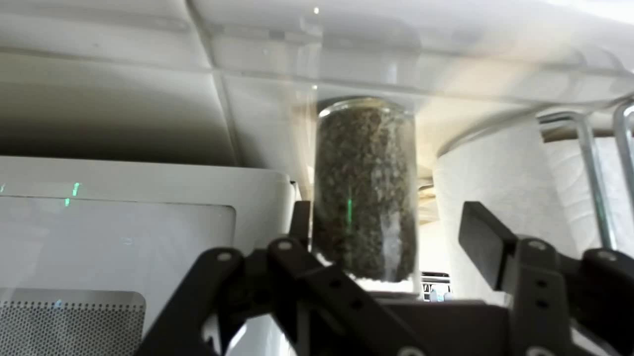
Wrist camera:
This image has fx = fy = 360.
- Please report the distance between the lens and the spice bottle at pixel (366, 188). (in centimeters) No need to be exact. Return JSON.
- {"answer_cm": 14}
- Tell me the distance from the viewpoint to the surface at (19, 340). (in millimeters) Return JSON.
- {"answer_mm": 150}
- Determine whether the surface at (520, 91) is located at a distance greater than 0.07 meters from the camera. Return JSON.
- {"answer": true}
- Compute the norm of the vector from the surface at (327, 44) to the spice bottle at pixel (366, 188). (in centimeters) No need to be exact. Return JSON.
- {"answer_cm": 6}
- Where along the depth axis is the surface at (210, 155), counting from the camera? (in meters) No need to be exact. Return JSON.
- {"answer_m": 0.21}
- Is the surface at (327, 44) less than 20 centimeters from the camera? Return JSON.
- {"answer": true}
